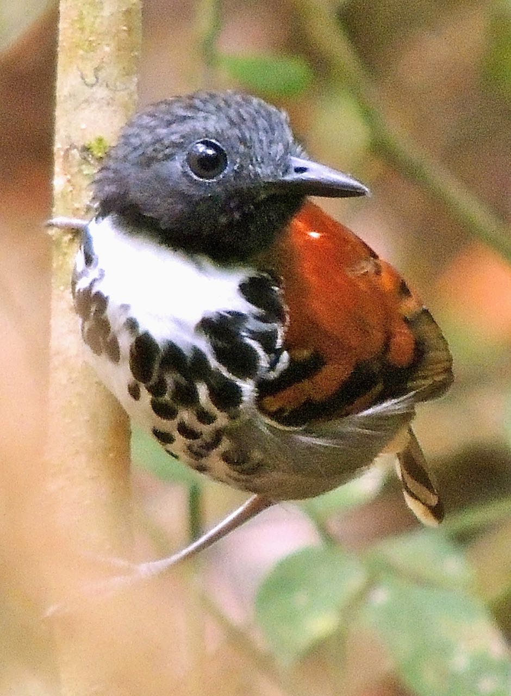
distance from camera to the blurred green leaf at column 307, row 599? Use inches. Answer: It's roughly 13.3 in from the lens.
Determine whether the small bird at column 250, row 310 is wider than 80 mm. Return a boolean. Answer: False
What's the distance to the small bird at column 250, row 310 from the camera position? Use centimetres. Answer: Approximately 25.0 cm.
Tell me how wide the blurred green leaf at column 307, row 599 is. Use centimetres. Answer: Approximately 2.1 cm.
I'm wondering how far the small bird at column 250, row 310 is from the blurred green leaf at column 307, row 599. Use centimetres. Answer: Roughly 11.1 cm.
